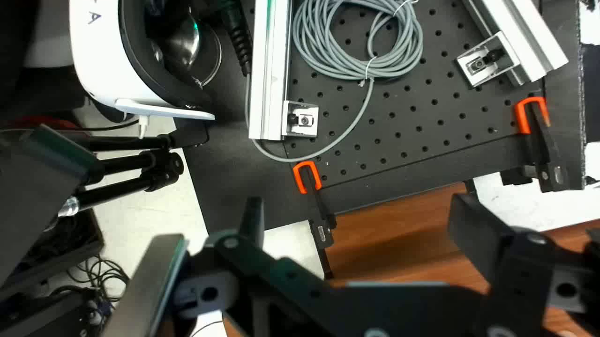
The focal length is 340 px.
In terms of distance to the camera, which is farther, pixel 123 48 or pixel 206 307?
pixel 123 48

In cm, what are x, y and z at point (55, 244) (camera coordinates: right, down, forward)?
(-93.9, 28.7, 131.5)

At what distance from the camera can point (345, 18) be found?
0.432 m

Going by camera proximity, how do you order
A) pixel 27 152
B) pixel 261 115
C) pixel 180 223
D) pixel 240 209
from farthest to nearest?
pixel 180 223
pixel 240 209
pixel 261 115
pixel 27 152

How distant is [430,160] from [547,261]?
13.40 inches

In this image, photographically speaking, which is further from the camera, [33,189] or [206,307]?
[33,189]

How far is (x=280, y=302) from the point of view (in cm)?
8.4

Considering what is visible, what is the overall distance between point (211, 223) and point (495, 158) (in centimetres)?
38.7

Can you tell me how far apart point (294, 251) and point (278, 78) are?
3.161ft

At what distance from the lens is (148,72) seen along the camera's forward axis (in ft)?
1.076

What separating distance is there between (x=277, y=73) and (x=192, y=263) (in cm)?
34.4

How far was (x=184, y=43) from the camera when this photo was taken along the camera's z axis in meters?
0.460

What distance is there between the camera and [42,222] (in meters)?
0.197

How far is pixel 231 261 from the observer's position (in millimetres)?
104

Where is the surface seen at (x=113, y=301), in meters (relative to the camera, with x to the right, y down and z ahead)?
(-0.806, 0.567, 1.482)

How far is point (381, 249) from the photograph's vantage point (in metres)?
1.087

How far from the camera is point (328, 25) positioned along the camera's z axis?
420mm

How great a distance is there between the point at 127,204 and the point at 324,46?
130.3 centimetres

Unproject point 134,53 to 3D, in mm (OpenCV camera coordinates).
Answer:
(-155, -109, 320)

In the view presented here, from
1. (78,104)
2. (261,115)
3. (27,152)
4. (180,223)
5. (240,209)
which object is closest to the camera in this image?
(27,152)

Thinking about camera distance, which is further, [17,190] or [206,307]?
[17,190]

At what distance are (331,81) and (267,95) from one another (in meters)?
0.086

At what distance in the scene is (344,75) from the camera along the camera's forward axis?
435 mm
